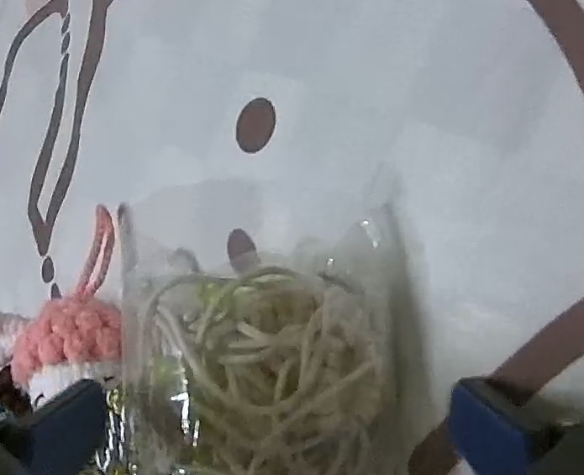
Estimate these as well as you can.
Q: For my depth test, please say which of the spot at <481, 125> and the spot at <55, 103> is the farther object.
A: The spot at <55, 103> is the more distant one.
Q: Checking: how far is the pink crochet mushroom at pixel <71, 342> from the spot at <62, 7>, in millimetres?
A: Roughly 205 millimeters in a straight line.
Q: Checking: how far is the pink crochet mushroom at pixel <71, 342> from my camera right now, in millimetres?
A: I'd estimate 204 millimeters.
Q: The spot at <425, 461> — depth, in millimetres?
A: Around 159 millimeters.
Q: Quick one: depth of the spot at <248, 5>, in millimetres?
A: Close to 225 millimeters.
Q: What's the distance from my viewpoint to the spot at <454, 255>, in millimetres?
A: About 164 millimeters.
